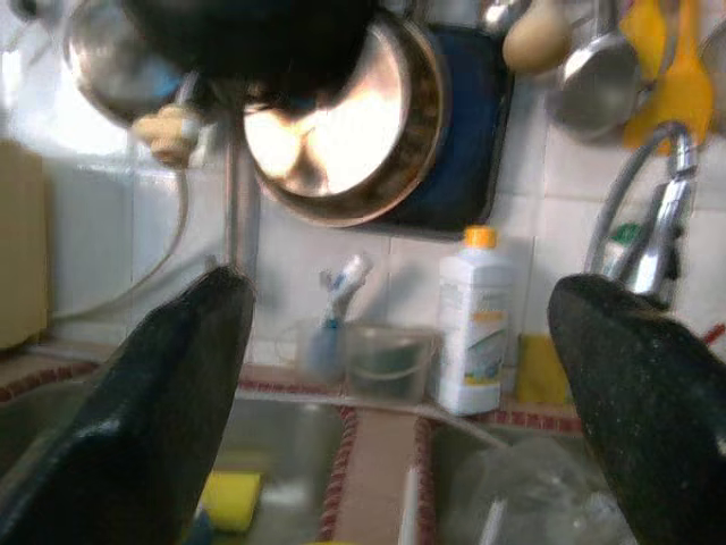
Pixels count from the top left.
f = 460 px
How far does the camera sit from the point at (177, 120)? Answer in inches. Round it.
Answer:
18 in
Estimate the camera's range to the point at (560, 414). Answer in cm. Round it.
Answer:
59 cm
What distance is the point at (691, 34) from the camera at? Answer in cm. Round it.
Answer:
56 cm
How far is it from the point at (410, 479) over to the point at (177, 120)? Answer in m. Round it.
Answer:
0.39 m
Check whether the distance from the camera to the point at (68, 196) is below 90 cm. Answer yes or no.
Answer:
yes
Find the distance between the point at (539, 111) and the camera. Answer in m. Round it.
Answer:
0.61 m
